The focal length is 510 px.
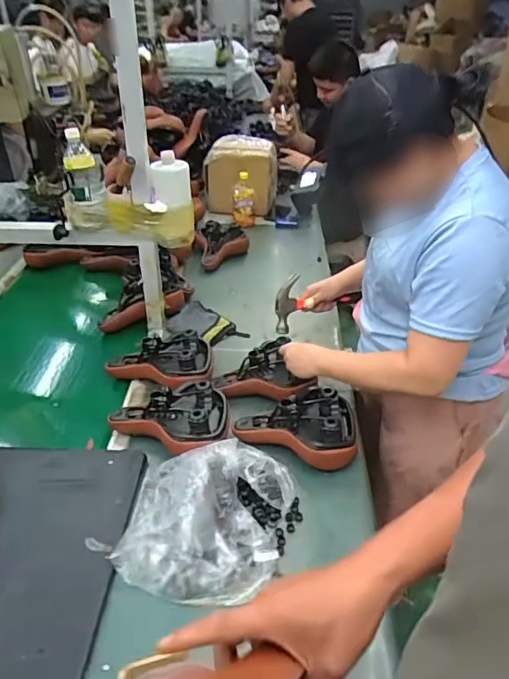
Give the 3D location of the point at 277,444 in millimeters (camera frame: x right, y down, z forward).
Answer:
(47, 214, 1037)

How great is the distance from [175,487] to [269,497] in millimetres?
191

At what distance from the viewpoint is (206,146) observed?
6.919 feet

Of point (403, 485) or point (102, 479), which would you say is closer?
point (102, 479)

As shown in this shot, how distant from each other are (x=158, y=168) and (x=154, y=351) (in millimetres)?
432

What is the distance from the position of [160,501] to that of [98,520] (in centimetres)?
15.0

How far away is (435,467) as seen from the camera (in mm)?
1033

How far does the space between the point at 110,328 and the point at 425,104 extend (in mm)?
971

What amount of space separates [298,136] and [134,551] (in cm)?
206.0

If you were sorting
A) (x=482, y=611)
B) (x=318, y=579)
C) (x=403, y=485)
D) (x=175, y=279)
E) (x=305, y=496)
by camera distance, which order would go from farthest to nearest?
1. (x=175, y=279)
2. (x=403, y=485)
3. (x=305, y=496)
4. (x=318, y=579)
5. (x=482, y=611)

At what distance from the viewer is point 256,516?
91.4 centimetres

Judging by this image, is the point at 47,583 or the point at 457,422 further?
the point at 457,422

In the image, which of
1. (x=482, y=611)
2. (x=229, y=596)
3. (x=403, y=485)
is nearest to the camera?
(x=482, y=611)

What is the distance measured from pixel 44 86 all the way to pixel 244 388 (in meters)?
2.062

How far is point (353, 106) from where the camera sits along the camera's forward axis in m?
0.792

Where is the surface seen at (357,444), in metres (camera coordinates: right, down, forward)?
(0.205, 0.210, 1.020)

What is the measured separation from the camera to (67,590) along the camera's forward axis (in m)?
0.803

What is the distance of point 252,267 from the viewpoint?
178.2 cm

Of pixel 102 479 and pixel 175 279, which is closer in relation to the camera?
pixel 102 479

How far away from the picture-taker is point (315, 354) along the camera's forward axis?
3.334 feet

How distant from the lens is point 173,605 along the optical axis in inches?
31.09

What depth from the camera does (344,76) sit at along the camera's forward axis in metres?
2.479

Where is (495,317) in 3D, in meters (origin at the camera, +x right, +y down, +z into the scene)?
(0.428, -0.040, 0.907)
